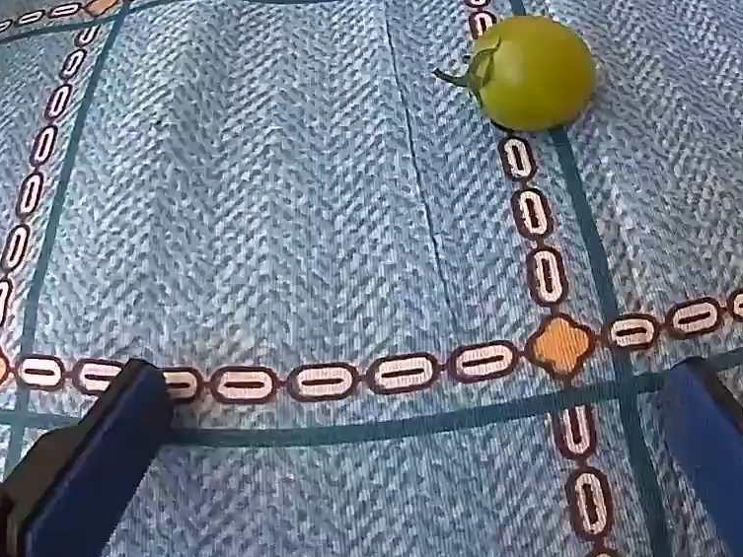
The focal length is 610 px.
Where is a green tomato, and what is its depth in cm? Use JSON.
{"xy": [534, 74], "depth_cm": 13.3}
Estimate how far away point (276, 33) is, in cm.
17.2
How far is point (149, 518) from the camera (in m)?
0.096
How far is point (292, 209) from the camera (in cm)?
13.6
